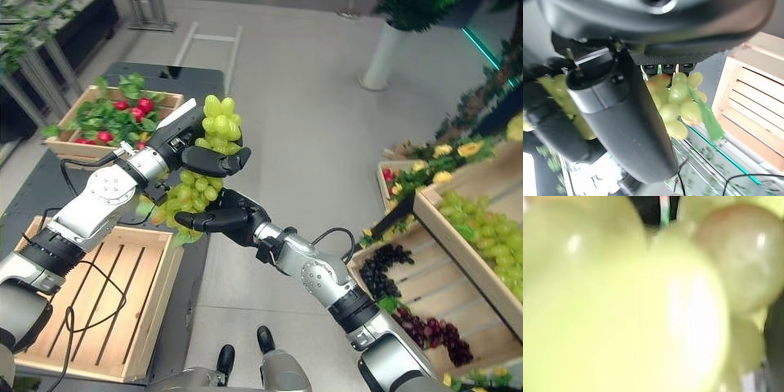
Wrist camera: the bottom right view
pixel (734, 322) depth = 6.9 centimetres
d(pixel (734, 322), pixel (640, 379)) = 2.8 centimetres
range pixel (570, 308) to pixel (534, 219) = 1.8 centimetres
